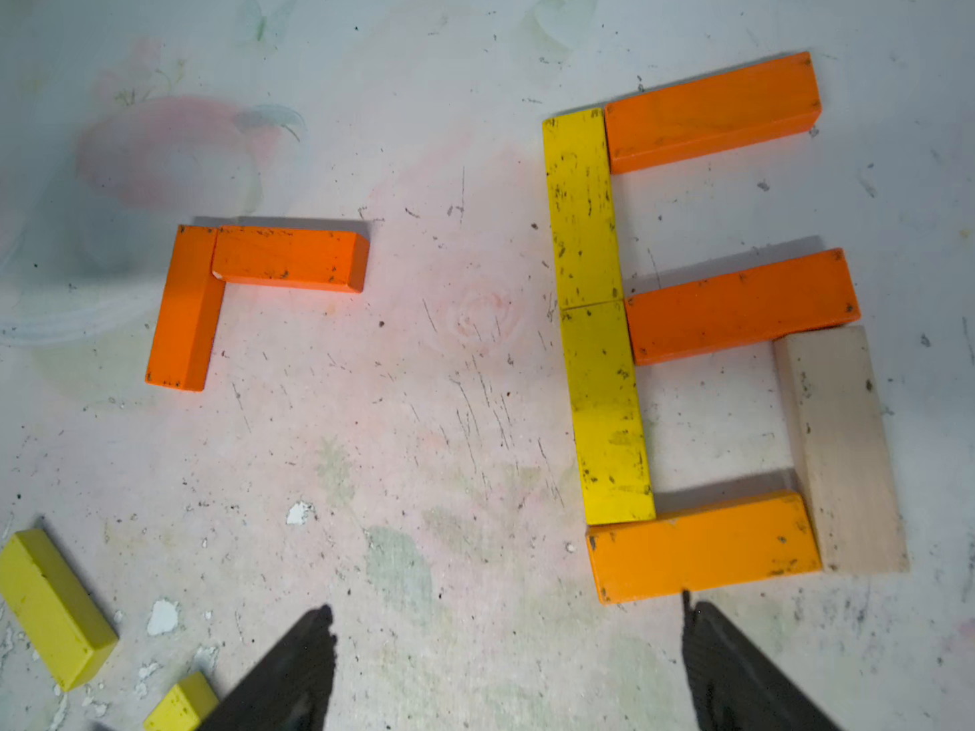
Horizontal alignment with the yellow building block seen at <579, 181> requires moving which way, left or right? right
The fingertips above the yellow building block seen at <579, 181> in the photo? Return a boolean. false
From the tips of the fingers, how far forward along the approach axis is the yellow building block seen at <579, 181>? roughly 16.8 cm
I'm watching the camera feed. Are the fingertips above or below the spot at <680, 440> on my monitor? below
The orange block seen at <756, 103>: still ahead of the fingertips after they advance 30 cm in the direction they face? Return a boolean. false
